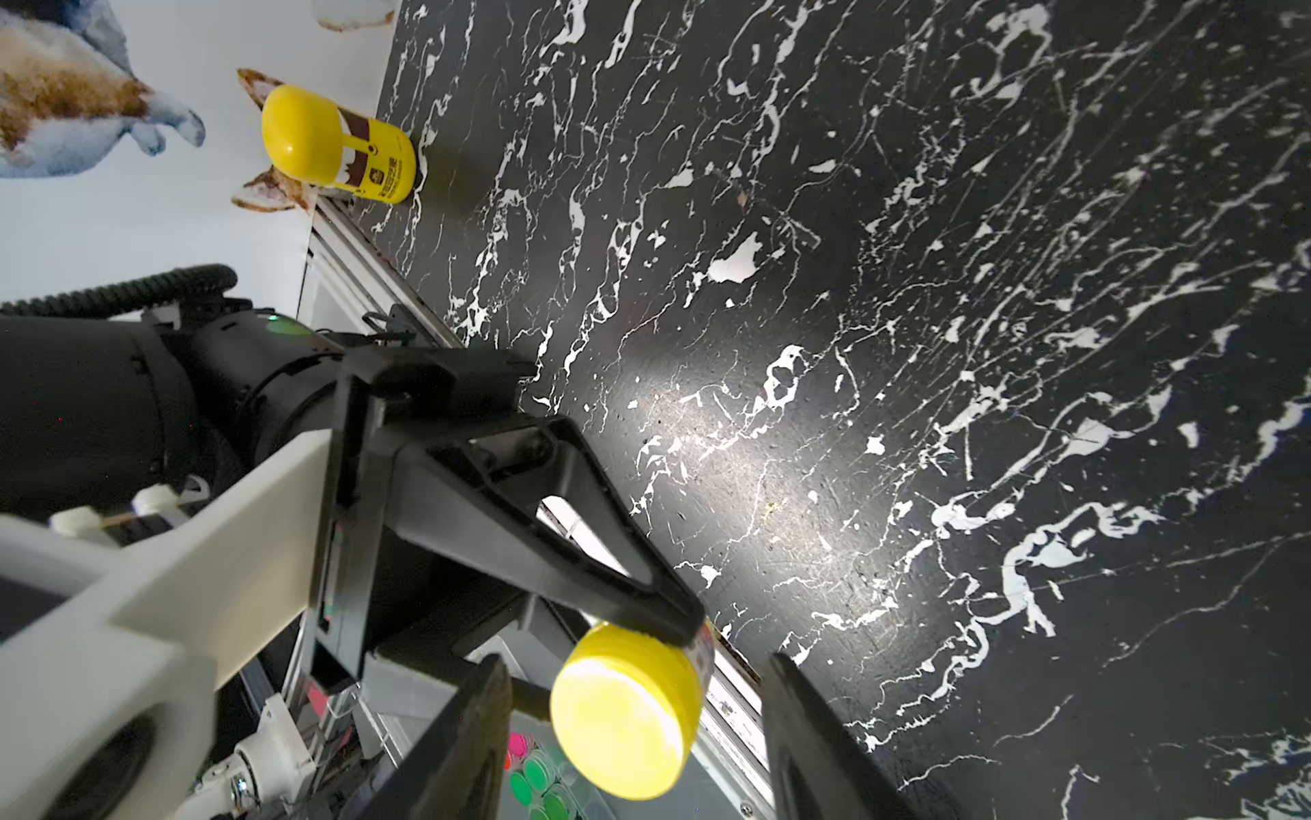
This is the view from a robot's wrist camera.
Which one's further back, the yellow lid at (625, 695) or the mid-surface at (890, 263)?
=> mid-surface
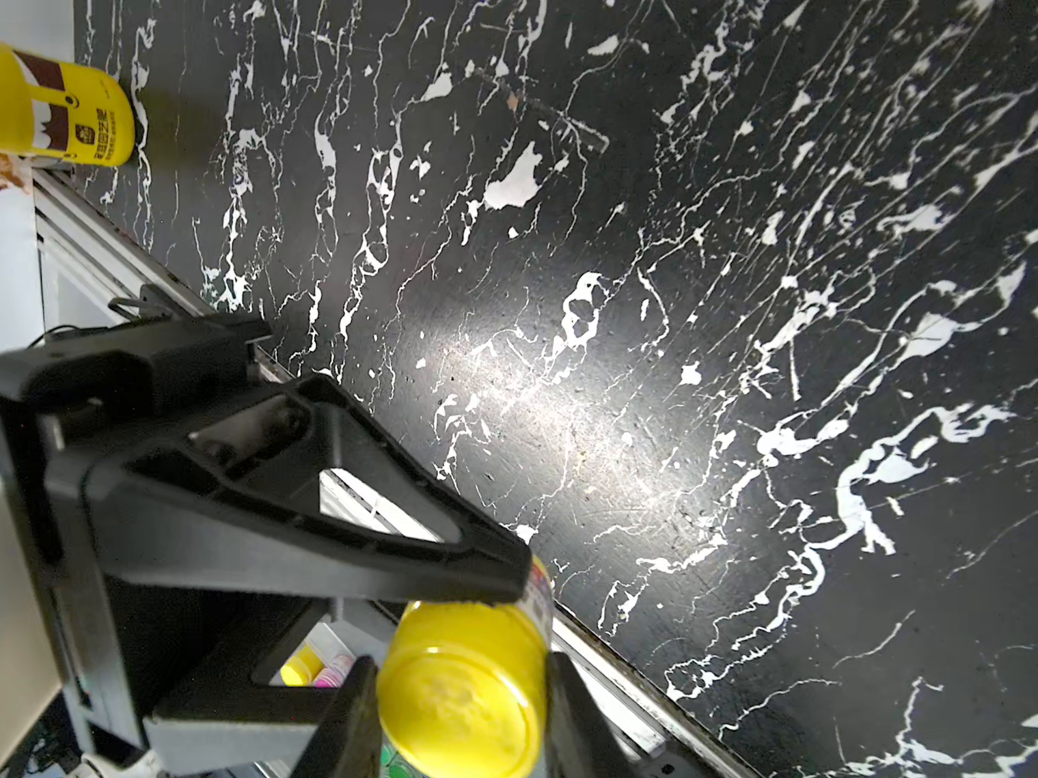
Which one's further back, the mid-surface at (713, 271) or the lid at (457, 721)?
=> mid-surface
